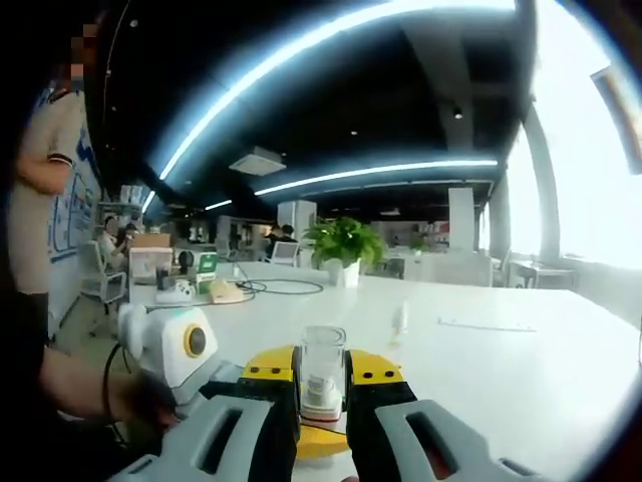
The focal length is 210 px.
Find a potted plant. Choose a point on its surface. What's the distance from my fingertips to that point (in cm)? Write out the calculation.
Where the fingertips would meet: pixel (348, 335), depth ≈ 12.8 cm
Potted plant: pixel (344, 241), depth ≈ 89.0 cm
Forward = object depth − fingertip depth = 89.0 − 12.8 = 76.2 cm
Right of the fingertips ≈ 4.8 cm
Down from the fingertips ≈ -8.3 cm
Distance = √(forward² + right² + down²) = √(76.2² + 4.8² + (-8.3)²) = 76.8 cm
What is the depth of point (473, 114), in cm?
194.8
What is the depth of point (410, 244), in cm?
496.3
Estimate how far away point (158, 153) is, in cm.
273.6
